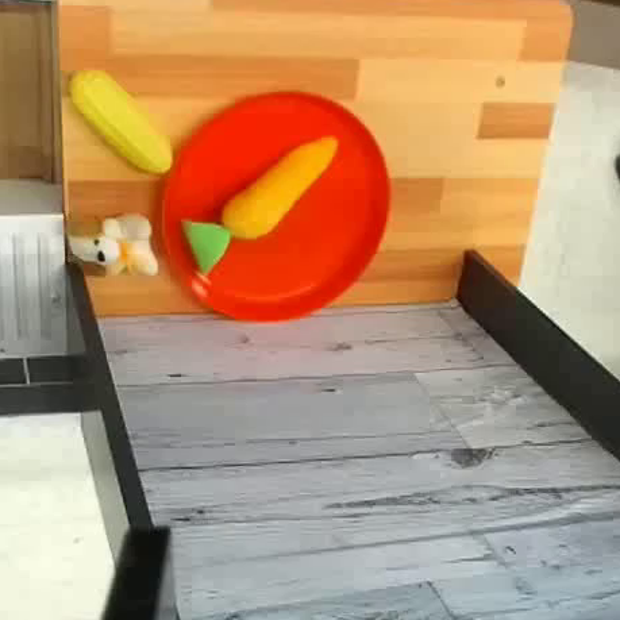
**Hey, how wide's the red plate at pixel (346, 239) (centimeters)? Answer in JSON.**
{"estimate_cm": 18.4}

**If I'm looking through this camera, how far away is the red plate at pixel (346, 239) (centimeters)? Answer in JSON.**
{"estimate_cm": 80.2}

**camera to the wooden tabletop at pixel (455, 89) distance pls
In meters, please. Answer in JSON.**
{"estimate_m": 0.771}

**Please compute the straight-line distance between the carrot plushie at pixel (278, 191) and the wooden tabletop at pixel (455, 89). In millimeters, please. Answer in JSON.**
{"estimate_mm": 161}

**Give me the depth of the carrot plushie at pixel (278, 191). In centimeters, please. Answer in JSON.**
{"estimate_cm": 75.9}

